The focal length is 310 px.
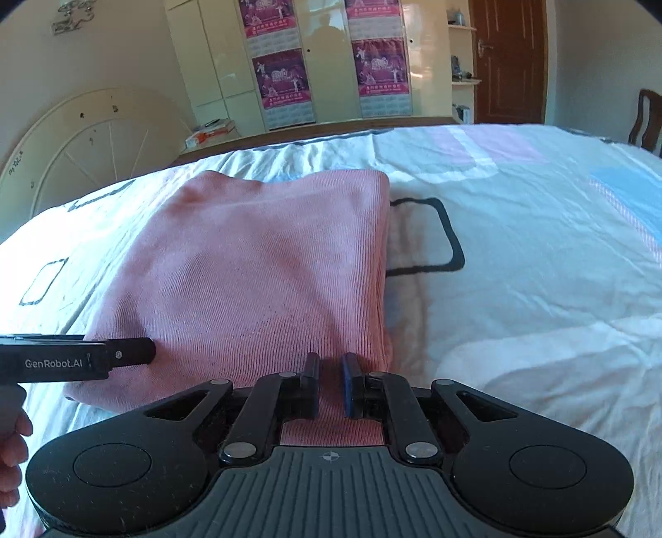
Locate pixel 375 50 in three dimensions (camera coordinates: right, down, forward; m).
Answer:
(0.318, -1.725, 1.756)

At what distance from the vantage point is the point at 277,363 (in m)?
0.14

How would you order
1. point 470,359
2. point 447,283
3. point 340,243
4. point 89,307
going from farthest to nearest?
point 89,307, point 447,283, point 340,243, point 470,359

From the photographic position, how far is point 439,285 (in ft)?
0.70

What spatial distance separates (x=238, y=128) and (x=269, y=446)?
265.6 cm

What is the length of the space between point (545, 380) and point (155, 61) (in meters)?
2.56

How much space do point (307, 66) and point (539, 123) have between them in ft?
7.80

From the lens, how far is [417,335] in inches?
7.40

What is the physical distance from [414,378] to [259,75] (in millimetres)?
2493

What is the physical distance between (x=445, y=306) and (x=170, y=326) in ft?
0.58

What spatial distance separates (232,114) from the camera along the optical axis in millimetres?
2145

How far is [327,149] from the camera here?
1.429ft

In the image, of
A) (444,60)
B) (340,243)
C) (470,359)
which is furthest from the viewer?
(444,60)

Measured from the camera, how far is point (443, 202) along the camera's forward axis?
0.29 meters

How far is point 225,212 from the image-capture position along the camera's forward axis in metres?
0.25

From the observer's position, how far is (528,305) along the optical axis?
18.4 cm

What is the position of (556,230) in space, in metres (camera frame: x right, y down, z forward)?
(0.209, -0.052, 0.228)

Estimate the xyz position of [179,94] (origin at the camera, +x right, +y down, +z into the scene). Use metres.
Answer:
(-1.195, -1.511, 1.870)

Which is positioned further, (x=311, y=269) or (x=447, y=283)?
(x=447, y=283)

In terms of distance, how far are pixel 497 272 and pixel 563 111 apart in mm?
3265

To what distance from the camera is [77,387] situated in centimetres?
15.7

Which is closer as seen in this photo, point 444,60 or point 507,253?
point 507,253

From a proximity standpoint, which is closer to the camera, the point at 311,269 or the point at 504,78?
the point at 311,269
